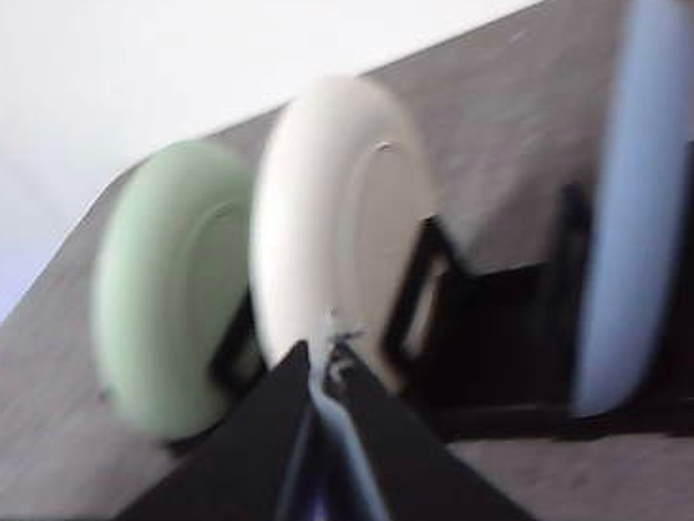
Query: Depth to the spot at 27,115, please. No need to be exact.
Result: about 117 cm
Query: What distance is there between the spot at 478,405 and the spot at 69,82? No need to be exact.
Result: about 81 cm
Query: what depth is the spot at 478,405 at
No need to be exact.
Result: about 49 cm
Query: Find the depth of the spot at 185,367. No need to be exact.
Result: about 52 cm
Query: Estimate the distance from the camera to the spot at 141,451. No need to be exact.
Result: about 66 cm
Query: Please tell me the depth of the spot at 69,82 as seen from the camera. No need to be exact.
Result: about 110 cm
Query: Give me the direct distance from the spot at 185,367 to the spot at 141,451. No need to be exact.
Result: about 17 cm
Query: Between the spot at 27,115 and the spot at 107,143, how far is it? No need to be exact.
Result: about 12 cm
